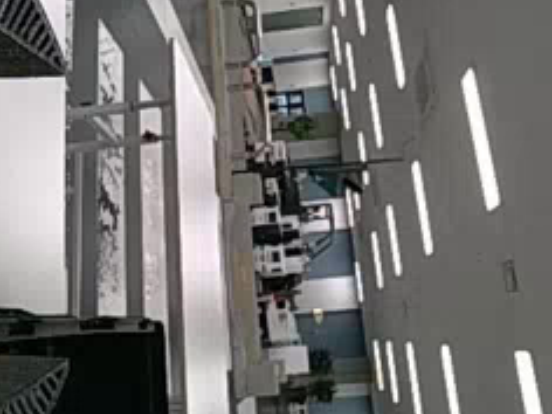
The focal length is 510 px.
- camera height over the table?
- about 0.314m
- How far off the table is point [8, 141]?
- about 0.000m
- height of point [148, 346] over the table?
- about 0.133m
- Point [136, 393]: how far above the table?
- about 0.118m
